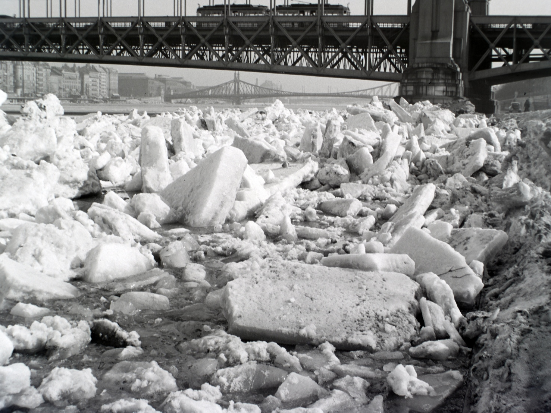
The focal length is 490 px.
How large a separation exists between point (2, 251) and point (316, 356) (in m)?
1.83

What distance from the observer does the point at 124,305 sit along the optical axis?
2.40m

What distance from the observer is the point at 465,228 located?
3219 mm

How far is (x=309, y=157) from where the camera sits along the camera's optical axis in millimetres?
6492

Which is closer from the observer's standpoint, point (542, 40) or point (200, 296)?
point (200, 296)

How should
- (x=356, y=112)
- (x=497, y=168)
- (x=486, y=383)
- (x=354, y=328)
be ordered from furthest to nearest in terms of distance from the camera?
(x=356, y=112) > (x=497, y=168) > (x=354, y=328) > (x=486, y=383)

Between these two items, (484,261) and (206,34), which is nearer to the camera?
(484,261)

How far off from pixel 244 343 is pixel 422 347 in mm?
726

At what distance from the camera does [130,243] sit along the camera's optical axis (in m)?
3.24

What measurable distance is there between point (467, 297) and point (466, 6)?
2245 cm

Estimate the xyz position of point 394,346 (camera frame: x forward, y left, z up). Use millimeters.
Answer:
(2065, -502, -587)

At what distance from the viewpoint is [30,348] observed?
1914 millimetres

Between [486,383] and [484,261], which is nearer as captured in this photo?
[486,383]

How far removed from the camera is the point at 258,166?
6.17 m

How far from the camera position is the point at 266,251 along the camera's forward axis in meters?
3.33

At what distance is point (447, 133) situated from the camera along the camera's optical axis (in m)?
9.04

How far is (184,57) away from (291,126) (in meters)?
18.7

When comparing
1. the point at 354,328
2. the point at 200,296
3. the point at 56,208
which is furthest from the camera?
the point at 56,208

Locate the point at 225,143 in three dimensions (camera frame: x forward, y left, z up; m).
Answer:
(7.83, 0.79, 1.00)

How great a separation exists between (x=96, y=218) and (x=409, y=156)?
397 centimetres

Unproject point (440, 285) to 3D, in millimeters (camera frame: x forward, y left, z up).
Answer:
(2368, -794, -381)

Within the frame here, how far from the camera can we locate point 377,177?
18.3 ft

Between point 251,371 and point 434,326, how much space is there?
870 millimetres
